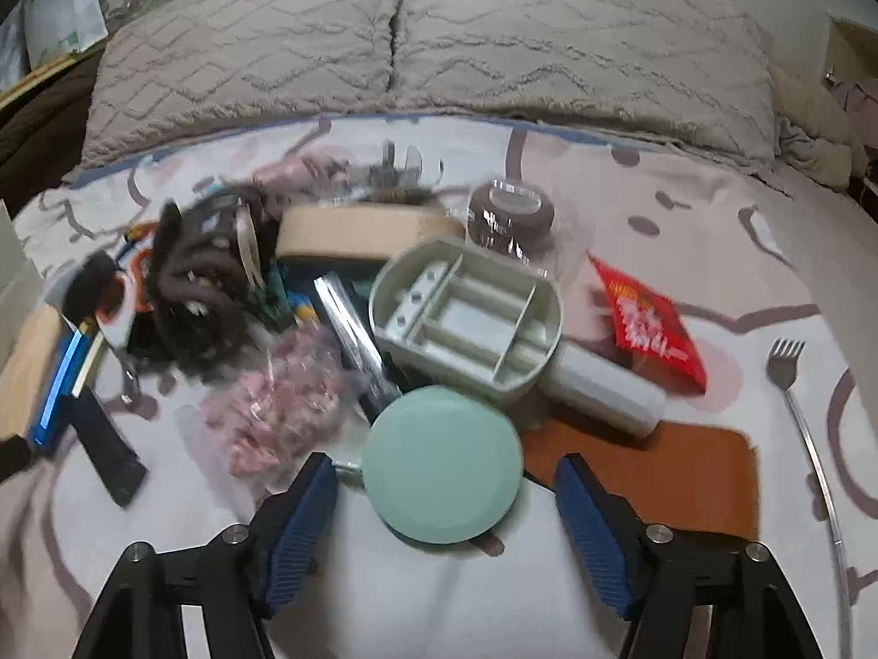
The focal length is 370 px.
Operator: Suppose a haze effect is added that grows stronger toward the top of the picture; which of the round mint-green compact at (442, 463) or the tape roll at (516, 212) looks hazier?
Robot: the tape roll
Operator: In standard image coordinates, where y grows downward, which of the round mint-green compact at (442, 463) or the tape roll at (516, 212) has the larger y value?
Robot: the round mint-green compact
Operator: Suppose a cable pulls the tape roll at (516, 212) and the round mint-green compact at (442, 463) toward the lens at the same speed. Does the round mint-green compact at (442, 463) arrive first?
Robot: yes
